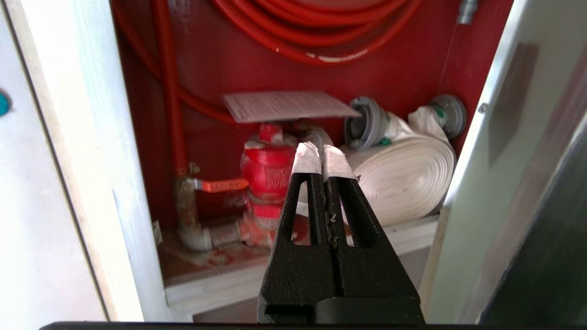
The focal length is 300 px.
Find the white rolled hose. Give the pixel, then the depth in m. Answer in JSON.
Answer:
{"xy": [404, 176], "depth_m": 0.641}

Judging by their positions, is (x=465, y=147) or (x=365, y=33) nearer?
(x=365, y=33)

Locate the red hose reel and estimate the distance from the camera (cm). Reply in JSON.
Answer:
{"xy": [317, 40], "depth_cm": 49.4}

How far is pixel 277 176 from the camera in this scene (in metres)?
0.51

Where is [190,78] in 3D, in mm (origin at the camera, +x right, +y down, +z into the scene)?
(-179, -147, 507)

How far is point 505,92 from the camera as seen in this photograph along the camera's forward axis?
54.7 centimetres

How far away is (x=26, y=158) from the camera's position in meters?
0.51

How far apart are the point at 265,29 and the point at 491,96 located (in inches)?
17.45

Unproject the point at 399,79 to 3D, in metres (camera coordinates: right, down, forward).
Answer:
(0.239, -0.193, 0.676)

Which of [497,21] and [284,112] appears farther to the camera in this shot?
[497,21]

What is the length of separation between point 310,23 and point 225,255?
0.43 meters

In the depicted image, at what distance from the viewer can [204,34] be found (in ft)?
1.59

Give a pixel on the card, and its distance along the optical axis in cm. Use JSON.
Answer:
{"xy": [286, 105], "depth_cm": 47.9}

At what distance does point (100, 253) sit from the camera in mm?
585

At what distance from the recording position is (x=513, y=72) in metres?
0.53

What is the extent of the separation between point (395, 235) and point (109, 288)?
0.62 meters

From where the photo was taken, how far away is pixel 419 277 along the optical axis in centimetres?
76.0

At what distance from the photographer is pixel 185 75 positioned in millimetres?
502

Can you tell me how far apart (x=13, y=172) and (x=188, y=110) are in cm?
31.7

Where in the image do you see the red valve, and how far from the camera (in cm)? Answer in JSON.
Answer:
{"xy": [268, 169], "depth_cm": 50.2}

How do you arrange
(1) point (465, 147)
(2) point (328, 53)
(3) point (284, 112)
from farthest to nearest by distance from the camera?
(1) point (465, 147) > (2) point (328, 53) > (3) point (284, 112)
